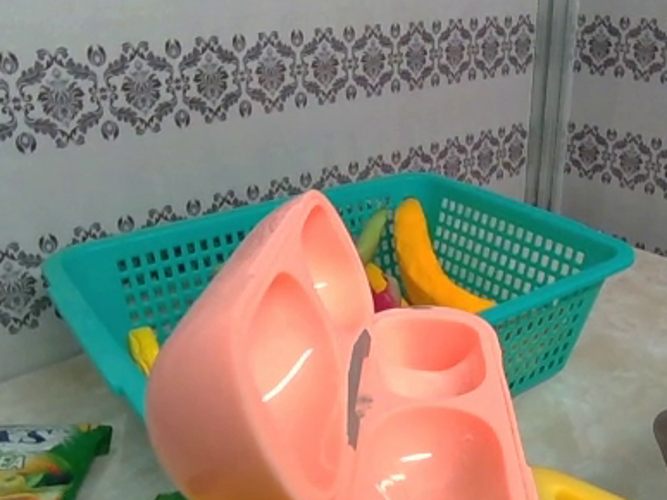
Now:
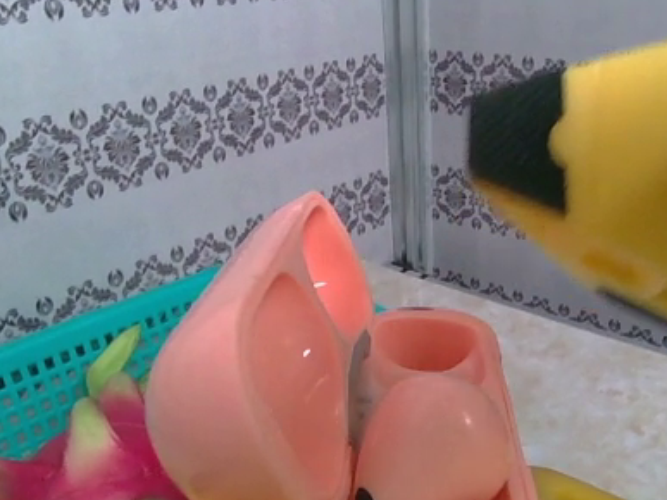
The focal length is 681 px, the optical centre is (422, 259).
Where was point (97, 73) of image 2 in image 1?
[315, 1]
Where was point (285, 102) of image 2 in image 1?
[451, 48]
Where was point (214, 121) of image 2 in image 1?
[395, 56]
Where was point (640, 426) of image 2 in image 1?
out of view
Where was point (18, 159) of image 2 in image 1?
[251, 64]
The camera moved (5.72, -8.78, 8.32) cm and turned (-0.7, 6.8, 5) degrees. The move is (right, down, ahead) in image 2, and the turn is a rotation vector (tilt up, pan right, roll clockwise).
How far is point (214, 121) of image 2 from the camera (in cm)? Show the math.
Same point in image 1: (395, 56)
Lens distortion: small
Corrected for the turn = (395, 56) rotated by (0.7, -6.8, -5) degrees = (295, 51)
Shift in x = 295 - 214 = 81 px
Pixels from centre = 295 - 422 = -127 px
Depth = (focal length * move right - pixels from centre * move ahead) / shift = (681 * 5.72 - (-127) * 8.32) / 81 = (3895.32 - (-1056.64)) / 81 = 4951.96 / 81 = 61.1 cm
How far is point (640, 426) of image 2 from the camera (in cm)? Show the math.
Same point in image 1: out of view, so can't triangulate
Estimated depth: about 52.4 cm
